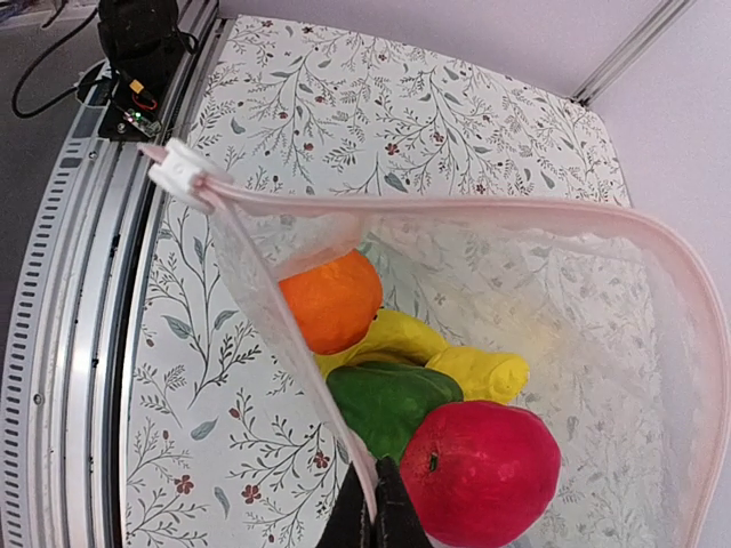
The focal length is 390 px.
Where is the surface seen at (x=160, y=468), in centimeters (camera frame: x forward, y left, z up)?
(28.9, 18.8, -18.0)

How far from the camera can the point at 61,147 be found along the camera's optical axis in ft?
1.163

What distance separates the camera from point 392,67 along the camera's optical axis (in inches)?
20.69

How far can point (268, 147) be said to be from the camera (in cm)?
42.5

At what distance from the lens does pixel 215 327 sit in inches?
13.67

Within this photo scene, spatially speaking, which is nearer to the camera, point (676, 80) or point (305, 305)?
point (305, 305)

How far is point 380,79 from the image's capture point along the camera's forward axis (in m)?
0.510

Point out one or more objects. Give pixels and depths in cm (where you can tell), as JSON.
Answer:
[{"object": "green pepper", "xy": [388, 403], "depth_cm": 20.5}, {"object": "yellow banana", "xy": [446, 354]}, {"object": "red apple", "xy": [486, 472], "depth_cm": 13.6}, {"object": "pale pink zipper", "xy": [457, 206]}]

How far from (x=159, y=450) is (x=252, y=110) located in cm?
39.2

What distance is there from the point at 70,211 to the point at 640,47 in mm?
922

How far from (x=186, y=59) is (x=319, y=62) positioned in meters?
0.188

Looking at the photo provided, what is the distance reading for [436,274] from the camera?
43.0 centimetres

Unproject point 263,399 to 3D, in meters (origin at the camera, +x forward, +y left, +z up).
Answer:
(0.338, 0.096, -0.118)

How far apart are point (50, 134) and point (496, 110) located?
637 mm

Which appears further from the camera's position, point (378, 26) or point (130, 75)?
point (378, 26)

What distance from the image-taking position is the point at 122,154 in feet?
1.229

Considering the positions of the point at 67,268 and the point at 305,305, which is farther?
the point at 67,268

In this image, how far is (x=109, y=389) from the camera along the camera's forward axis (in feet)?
0.985
